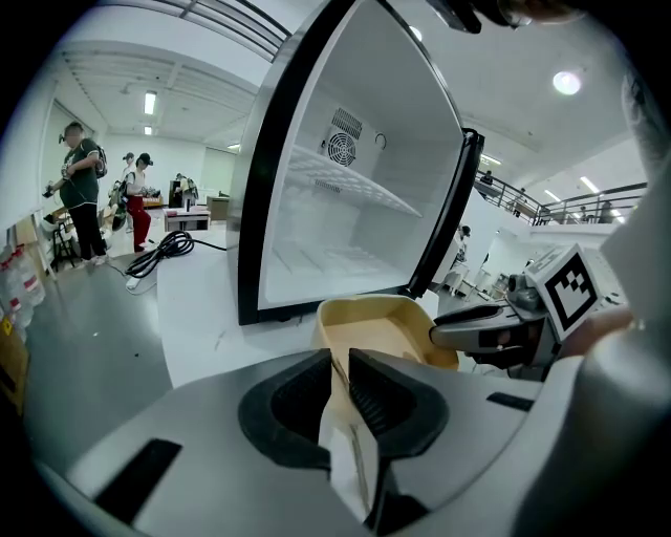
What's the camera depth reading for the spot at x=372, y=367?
about 79 millimetres
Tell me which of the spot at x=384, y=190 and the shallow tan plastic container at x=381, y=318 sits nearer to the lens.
the shallow tan plastic container at x=381, y=318
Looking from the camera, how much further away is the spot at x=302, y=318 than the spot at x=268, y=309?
about 69 millimetres
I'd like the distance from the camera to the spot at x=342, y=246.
about 485 millimetres
